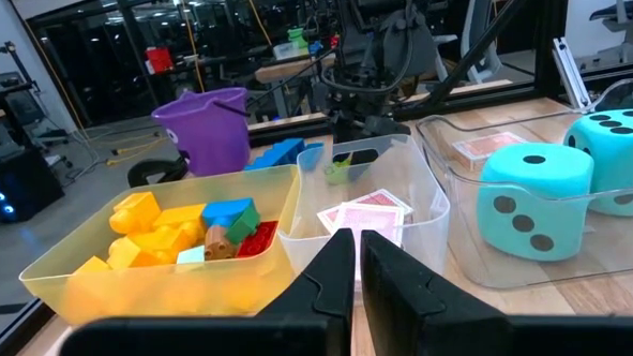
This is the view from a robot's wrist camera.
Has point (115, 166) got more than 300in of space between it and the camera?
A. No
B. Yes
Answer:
A
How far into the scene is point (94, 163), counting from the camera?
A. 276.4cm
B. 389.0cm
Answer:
B
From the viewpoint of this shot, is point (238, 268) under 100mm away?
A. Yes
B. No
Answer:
B
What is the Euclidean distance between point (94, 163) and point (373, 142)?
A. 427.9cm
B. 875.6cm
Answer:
A
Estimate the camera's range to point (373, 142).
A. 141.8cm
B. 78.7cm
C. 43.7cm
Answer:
C
